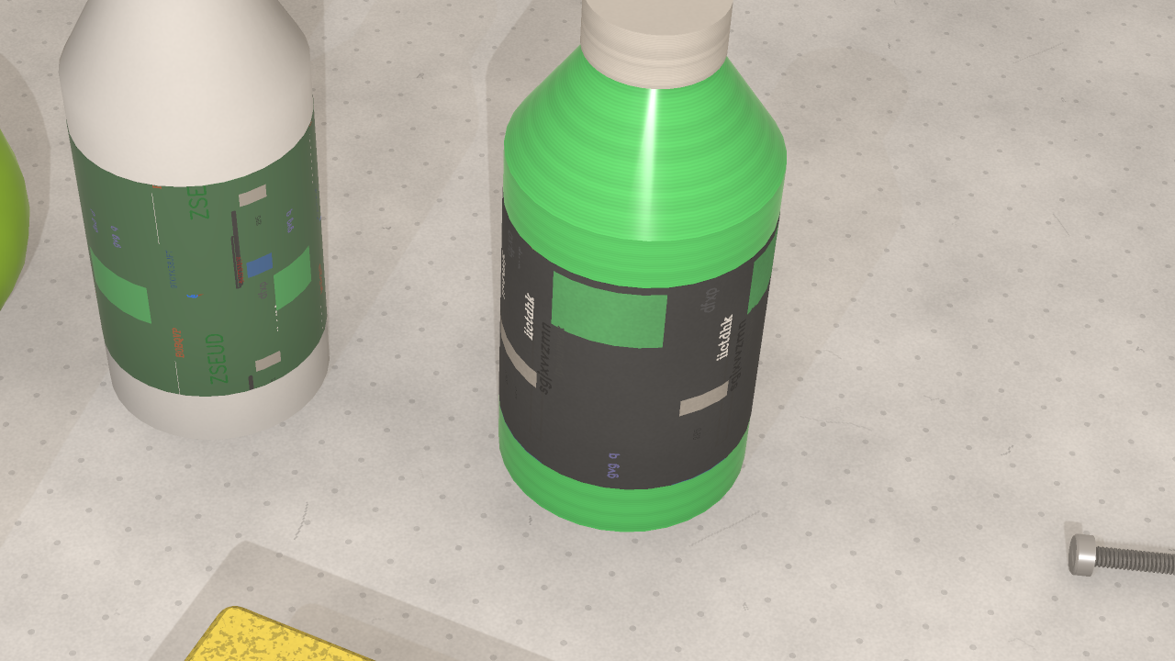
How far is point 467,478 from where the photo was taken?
483 mm

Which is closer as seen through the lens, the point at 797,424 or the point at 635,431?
the point at 635,431

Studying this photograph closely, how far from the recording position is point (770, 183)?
42.2 centimetres

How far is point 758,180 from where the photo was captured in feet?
1.373

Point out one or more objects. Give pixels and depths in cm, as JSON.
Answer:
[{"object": "bottle", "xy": [636, 268], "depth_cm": 41.5}]

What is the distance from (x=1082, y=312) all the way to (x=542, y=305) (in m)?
0.172

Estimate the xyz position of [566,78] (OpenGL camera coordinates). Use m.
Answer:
(-0.004, 0.052, -0.416)

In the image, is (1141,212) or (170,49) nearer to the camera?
(170,49)

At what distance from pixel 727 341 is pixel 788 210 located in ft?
0.414

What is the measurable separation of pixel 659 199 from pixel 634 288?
2.1 centimetres

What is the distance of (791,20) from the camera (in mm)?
622

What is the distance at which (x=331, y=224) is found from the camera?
1.790ft

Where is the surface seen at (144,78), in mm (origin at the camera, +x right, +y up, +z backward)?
(-92, 52, -421)

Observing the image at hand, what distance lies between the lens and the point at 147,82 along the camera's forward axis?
0.421 meters

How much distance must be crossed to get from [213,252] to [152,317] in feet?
0.085

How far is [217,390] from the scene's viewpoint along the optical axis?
18.77 inches

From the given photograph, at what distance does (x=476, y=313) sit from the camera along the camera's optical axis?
523mm

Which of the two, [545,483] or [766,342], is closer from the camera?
[545,483]
